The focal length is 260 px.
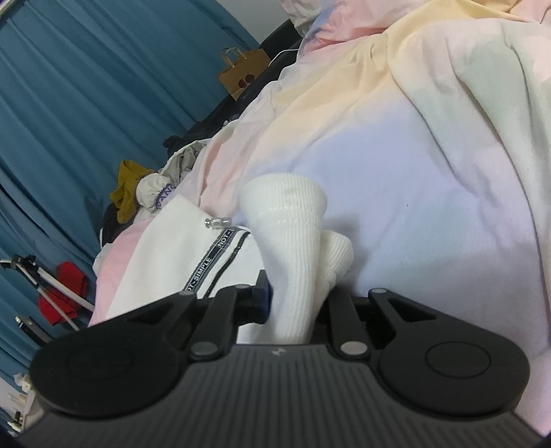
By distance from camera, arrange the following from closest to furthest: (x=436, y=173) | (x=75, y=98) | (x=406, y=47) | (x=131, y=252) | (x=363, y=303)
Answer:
(x=363, y=303) < (x=436, y=173) < (x=406, y=47) < (x=131, y=252) < (x=75, y=98)

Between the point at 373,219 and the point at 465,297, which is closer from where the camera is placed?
the point at 465,297

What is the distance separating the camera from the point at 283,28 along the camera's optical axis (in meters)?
1.117

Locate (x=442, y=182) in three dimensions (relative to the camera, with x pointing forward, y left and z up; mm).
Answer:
(128, -95, 19)

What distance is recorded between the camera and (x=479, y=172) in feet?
0.359

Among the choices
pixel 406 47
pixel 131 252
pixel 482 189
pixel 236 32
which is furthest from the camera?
pixel 236 32

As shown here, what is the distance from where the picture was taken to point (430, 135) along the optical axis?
0.148 meters

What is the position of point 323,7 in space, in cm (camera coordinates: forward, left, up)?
(54.7, -12.1, 59.3)

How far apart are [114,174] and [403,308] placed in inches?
60.20

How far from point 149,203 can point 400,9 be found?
3.202 ft

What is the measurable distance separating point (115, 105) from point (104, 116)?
3.47 inches

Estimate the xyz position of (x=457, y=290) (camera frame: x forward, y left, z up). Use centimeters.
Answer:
(9.4, -8.1, -3.5)

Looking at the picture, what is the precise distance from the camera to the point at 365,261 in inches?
5.40

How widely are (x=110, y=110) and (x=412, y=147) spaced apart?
1.560 m

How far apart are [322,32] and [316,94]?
15.33 inches

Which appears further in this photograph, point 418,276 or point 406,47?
point 406,47

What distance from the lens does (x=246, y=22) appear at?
137.4 centimetres

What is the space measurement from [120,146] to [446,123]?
4.997ft

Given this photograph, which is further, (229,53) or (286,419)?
(229,53)

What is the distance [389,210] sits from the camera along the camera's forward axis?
14.5 centimetres

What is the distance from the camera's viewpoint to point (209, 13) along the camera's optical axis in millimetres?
1305

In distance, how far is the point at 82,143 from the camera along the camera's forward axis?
1.090m

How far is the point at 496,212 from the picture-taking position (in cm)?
9.5
